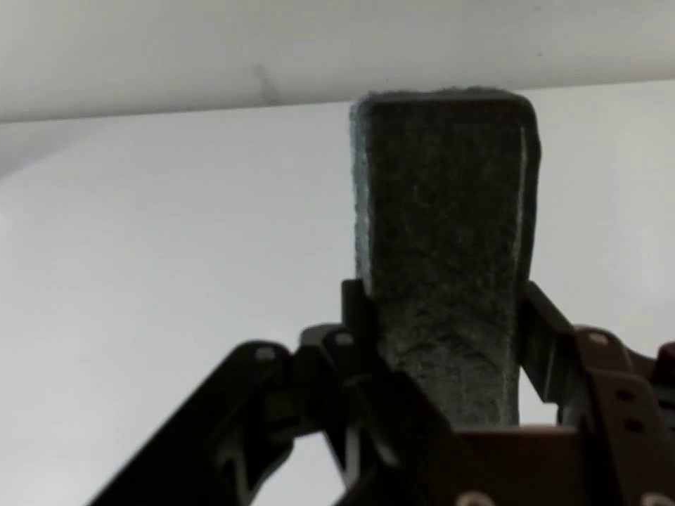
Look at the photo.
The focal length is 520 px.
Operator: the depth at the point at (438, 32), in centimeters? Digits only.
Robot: 45.8
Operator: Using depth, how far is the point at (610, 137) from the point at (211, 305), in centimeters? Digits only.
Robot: 32.6
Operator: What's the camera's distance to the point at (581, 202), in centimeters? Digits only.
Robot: 37.5
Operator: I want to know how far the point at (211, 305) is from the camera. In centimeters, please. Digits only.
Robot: 38.6
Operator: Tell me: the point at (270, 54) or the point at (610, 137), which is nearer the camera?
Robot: point at (610, 137)
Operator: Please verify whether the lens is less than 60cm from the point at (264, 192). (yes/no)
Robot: yes
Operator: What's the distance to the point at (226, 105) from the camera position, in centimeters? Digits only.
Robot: 50.9
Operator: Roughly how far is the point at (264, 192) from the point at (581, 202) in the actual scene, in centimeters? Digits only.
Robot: 24.2
